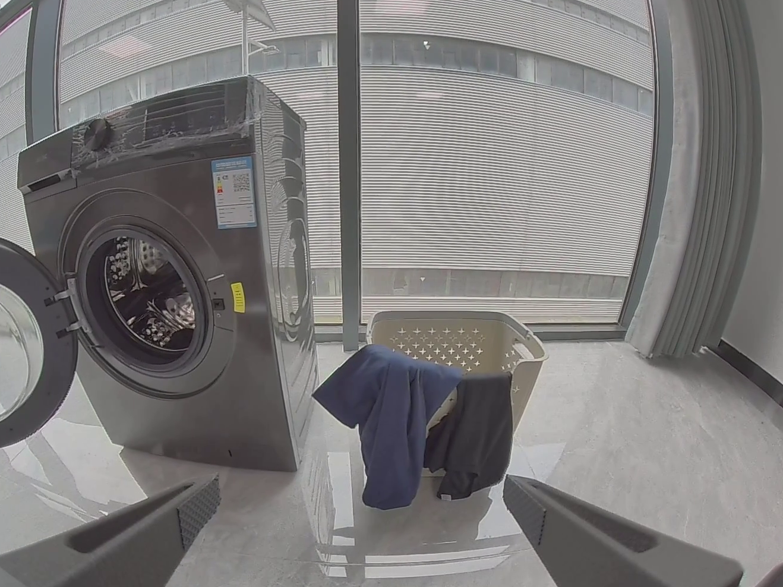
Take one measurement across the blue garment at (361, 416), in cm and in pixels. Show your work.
Physical size ≈ 22.7 cm
Opposite edges: (316, 399), (425, 442)
Apparent size = sqrt((425 - 316)^2 + (442 - 399)^2) = 117 px
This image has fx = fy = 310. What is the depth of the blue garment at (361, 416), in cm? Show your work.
Depth = focal length * physical size / apparent size = 310 * 22.7 / 117 = 60.1 cm
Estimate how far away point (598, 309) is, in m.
1.367
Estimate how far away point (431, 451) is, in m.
0.620
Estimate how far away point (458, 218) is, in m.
1.202
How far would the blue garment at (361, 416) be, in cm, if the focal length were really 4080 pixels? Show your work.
Depth = focal length * physical size / apparent size = 4080 * 22.7 / 117 = 791.6 cm
